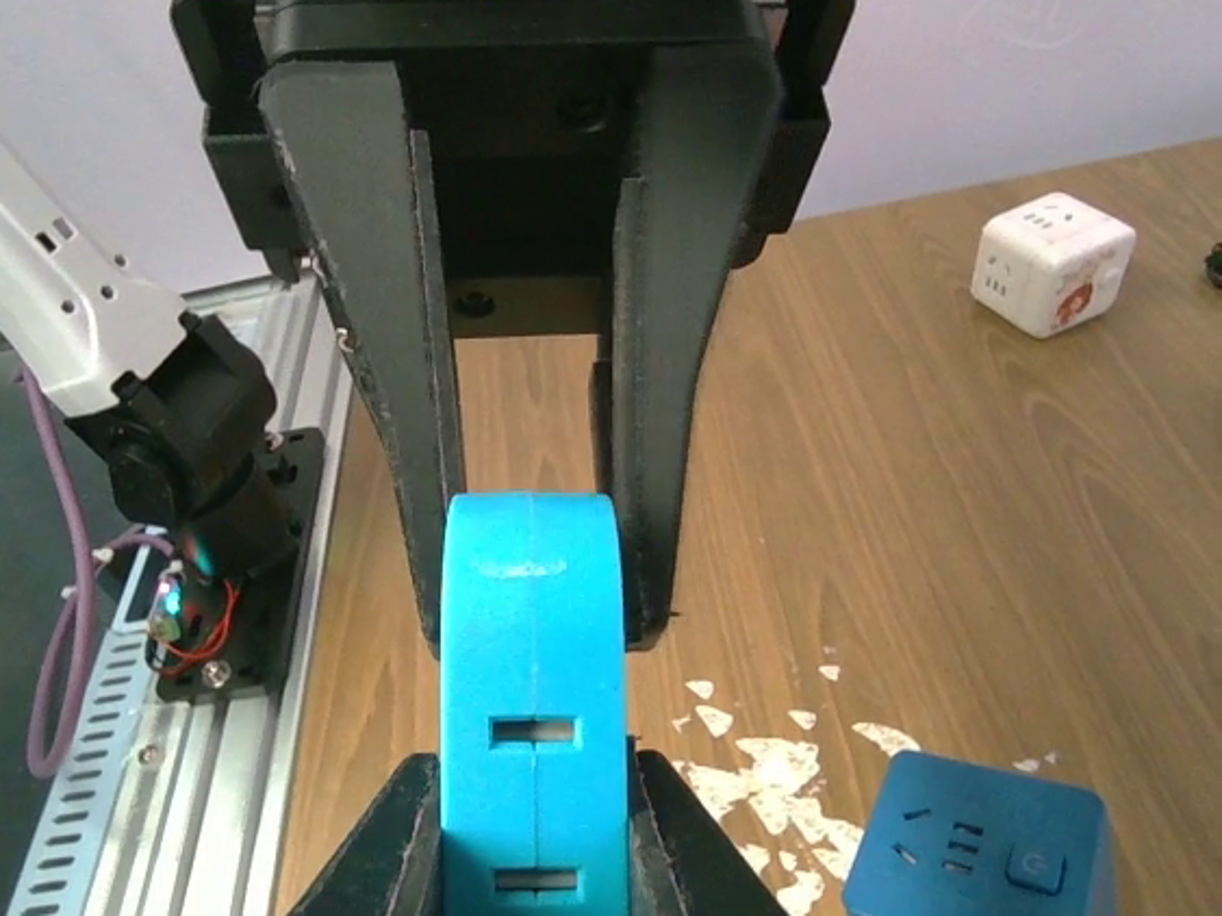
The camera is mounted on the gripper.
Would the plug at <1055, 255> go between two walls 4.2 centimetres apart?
No.
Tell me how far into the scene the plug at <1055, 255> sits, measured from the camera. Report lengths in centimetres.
46.1 centimetres.
